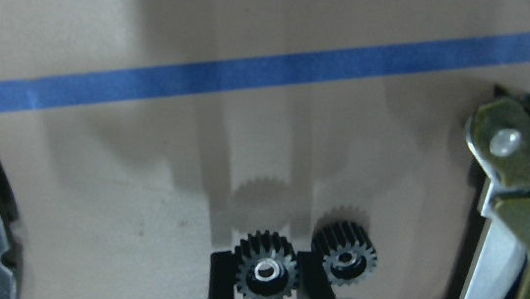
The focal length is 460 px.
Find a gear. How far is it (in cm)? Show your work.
Location: (267, 276)
Edges: (237, 268), (297, 266)
Span in the image = √((297 - 237)² + (268 - 266)²) = 60 px
Actual span ≈ 2.0 cm
Depth = focal length · actual span / span in the image = 460 · 2.0 / 60 = 15.3 cm
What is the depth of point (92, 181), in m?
0.15
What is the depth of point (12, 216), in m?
0.15
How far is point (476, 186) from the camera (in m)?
0.16
